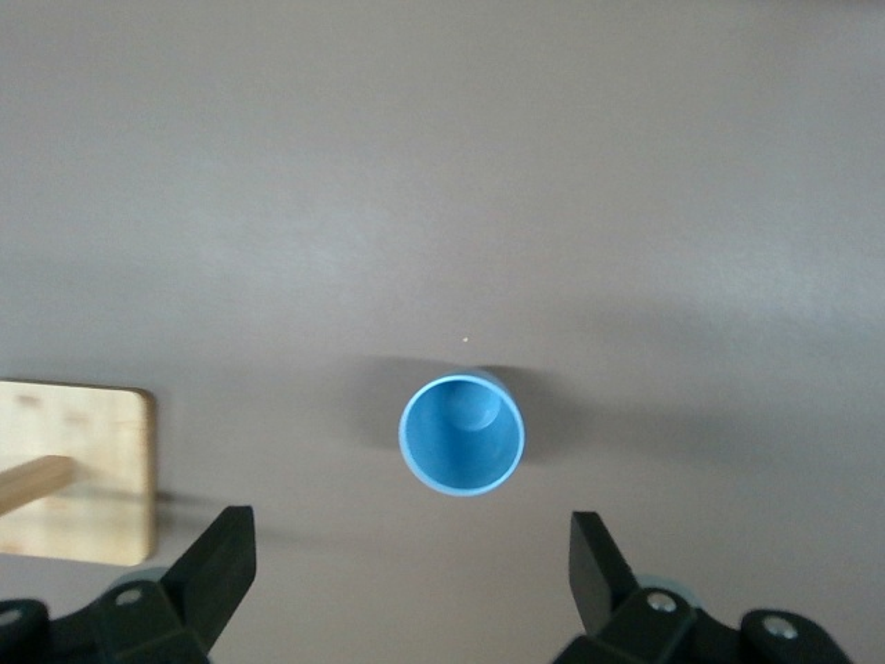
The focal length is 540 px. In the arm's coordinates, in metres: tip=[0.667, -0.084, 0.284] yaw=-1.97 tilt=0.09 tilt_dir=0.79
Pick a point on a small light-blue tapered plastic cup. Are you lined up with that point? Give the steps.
Small light-blue tapered plastic cup: pixel (462, 429)
Spot straight below the gripper: (464, 394)
Gap right in the picture ~ -0.002 m
Gap up in the picture ~ -0.029 m
Picture right, in the arm's axes = (cos(yaw), sin(yaw)) = (cos(-1.97), sin(-1.97)) = (-0.389, -0.921)
Picture up, in the arm's axes = (-sin(yaw), cos(yaw)) = (0.921, -0.389)
Move = gap right * picture right + gap up * picture up = -0.002 * (-0.389, -0.921) + (-0.029) * (0.921, -0.389) = (-0.026, 0.013) m
Target = tip + move = (0.667, -0.084) + (-0.026, 0.013) = (0.641, -0.071) m
Distance to move = sqrt((-0.026)**2 + 0.013**2) = 0.029 m
Lined up (within 0.02 m)? 0.029 >= 0.02, so no
